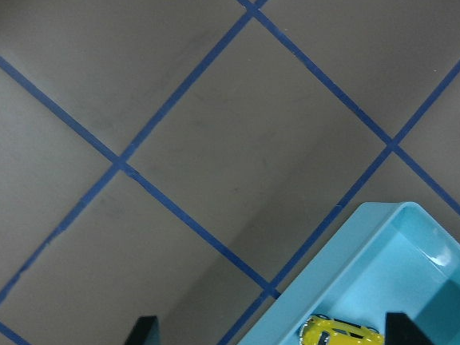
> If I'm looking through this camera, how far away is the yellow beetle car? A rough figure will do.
About 0.43 m.
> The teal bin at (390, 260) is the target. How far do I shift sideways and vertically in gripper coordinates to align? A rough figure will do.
Right by 0.18 m; down by 0.06 m.
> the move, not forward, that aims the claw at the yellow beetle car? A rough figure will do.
Right by 0.11 m; down by 0.15 m.
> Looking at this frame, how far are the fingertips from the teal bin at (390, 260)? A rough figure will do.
About 0.36 m.
